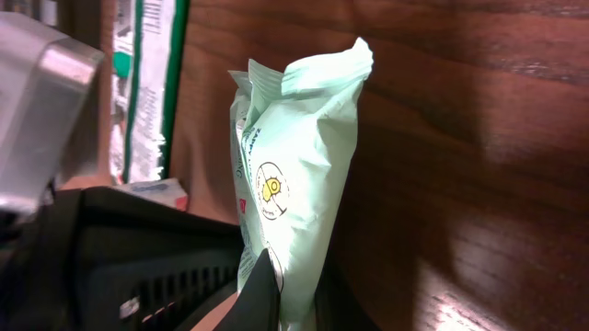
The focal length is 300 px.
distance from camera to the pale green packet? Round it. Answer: approximately 3 inches
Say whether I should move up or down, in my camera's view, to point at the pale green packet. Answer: up
